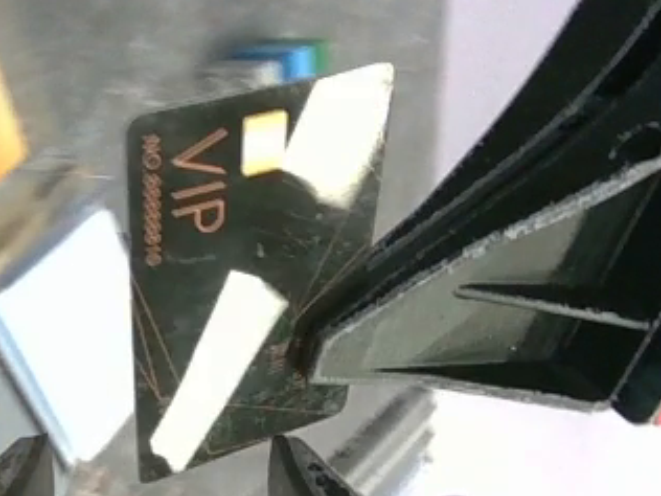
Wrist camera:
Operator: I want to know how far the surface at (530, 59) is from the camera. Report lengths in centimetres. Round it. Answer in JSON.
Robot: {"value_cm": 79}
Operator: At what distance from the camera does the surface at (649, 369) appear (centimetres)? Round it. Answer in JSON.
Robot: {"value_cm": 22}
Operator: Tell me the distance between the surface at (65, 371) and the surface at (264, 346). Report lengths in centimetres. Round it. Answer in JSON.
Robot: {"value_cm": 19}
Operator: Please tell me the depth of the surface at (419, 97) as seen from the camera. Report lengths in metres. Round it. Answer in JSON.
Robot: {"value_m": 0.76}
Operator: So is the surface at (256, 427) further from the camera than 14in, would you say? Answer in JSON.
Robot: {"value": false}
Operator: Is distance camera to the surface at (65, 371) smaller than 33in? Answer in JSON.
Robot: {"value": true}
